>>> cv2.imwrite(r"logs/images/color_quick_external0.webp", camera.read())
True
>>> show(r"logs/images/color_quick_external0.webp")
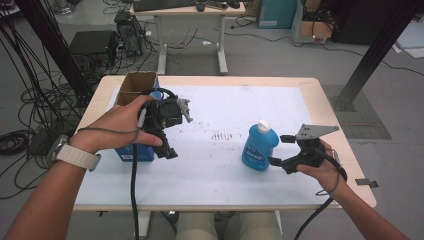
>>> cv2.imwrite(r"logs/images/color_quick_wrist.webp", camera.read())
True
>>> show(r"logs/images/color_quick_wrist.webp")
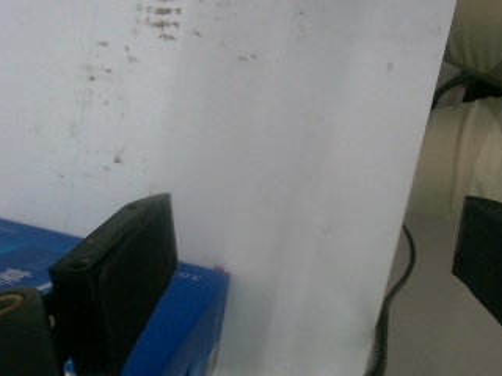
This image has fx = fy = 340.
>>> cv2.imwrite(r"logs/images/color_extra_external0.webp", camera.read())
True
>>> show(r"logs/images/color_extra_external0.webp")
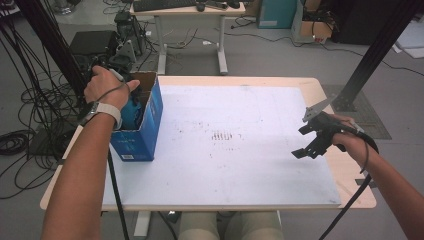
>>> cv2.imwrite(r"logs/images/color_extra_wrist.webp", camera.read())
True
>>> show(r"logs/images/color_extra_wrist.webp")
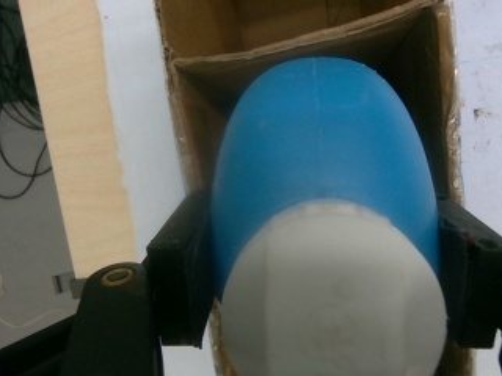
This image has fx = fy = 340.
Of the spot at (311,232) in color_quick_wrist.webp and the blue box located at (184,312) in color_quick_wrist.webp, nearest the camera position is the blue box located at (184,312) in color_quick_wrist.webp.
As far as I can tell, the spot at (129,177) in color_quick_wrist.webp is 12.7 inches from the camera.
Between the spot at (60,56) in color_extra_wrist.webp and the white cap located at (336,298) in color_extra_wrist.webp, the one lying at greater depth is the spot at (60,56) in color_extra_wrist.webp.
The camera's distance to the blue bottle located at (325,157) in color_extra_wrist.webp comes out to 2.8 inches.
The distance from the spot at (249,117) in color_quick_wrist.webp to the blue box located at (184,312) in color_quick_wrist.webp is 6.5 inches.
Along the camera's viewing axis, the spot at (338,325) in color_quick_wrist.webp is 11.9 inches out.
